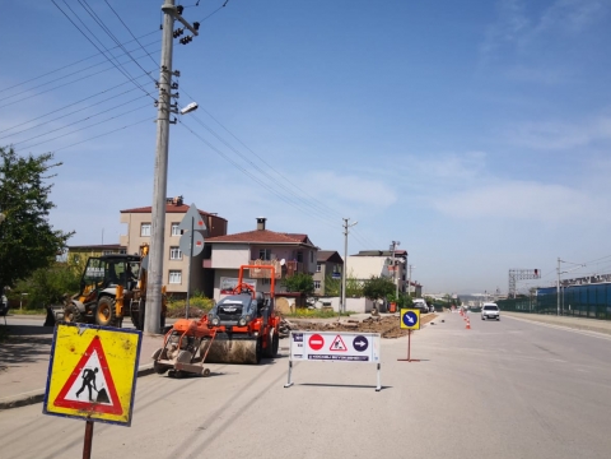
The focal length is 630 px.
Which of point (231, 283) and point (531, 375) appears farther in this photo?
point (231, 283)

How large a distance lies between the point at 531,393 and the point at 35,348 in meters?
11.5

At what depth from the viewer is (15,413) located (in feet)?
28.8

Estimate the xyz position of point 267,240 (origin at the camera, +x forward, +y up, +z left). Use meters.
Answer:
(63.23, -1.08, 3.73)

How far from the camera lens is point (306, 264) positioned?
6731 centimetres

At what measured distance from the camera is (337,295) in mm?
79708

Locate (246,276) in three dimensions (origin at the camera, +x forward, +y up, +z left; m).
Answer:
(60.47, -4.43, 5.62)

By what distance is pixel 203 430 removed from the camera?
7889 mm

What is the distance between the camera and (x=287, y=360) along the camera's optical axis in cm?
1644

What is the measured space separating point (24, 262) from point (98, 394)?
13288 millimetres

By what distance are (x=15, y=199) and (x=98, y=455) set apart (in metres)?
12.0

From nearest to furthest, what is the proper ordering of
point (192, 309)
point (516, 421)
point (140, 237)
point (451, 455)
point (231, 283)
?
point (451, 455)
point (516, 421)
point (231, 283)
point (192, 309)
point (140, 237)

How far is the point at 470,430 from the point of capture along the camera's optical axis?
26.2ft

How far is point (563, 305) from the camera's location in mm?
56048

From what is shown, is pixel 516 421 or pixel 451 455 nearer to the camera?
pixel 451 455

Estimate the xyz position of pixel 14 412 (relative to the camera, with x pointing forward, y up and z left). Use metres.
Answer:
(8.85, -2.51, 3.99)

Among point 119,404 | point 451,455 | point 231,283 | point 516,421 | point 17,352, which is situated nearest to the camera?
point 119,404

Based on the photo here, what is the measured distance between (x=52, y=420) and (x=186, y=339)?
5.35 m

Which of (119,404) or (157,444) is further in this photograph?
(157,444)

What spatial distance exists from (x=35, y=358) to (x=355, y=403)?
757 centimetres

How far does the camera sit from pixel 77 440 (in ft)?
24.1

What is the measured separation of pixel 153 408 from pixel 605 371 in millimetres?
10646

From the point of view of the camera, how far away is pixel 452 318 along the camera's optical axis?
2593 inches
